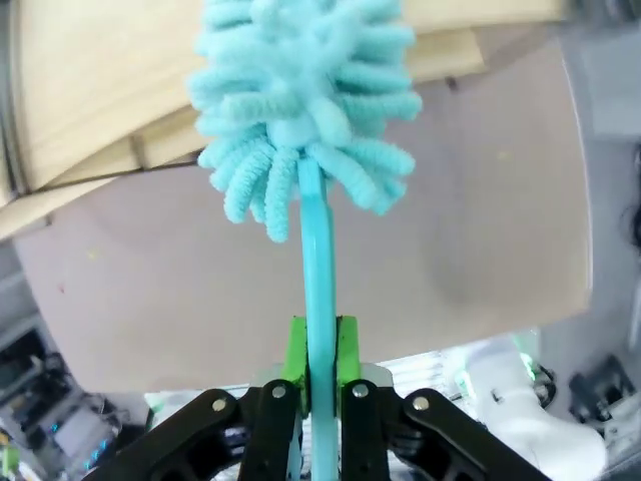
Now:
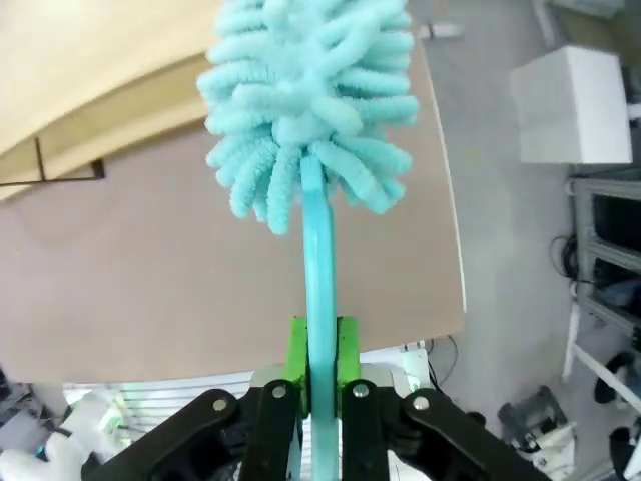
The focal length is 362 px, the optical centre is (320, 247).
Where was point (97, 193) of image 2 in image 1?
[196, 181]
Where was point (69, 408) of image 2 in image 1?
[151, 411]
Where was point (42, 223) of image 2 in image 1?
[123, 220]
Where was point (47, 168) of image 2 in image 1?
[150, 154]
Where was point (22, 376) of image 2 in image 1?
[101, 385]
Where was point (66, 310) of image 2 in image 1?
[159, 313]
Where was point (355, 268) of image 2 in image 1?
[495, 250]
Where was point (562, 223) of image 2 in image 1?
[632, 194]
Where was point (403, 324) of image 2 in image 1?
[535, 304]
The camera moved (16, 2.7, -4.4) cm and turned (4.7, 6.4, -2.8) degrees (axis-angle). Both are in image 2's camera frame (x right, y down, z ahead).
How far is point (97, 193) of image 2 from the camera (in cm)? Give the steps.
In image 1: (196, 181)
Lens distortion: too large to triangulate
Depth ≈ 59.0 cm
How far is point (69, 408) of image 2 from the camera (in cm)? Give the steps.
In image 1: (151, 411)
Lens distortion: too large to triangulate
Depth ≈ 85.8 cm
